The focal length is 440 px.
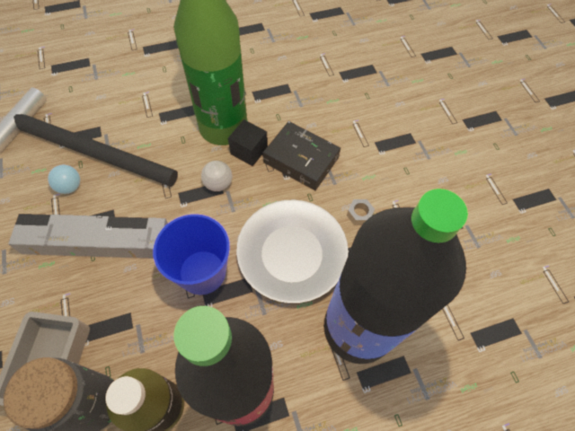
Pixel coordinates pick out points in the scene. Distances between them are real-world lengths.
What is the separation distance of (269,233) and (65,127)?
1.194 feet

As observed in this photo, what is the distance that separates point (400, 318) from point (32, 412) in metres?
0.32

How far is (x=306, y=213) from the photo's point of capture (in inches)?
23.63

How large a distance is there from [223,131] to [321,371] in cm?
35.3

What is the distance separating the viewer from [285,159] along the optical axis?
623mm

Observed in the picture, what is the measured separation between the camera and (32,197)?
0.62 metres

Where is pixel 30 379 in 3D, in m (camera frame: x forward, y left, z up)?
(0.385, 0.224, -0.143)

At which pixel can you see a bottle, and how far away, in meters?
[223, 366], 0.271 meters

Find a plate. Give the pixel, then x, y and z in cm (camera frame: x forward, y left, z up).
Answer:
(292,250), at (58.6, -0.7, -4.7)

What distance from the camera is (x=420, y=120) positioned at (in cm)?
69.6

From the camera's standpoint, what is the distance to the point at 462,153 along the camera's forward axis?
0.67 metres

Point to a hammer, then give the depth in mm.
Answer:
[70, 140], 636 mm

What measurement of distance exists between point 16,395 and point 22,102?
46.2 centimetres

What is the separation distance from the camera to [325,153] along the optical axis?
63.0 centimetres

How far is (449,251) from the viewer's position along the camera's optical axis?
291 mm

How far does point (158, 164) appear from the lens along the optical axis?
0.62 metres

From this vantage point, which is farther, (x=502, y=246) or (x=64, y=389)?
(x=502, y=246)

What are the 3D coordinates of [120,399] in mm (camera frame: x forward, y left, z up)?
(382, 144, -159)
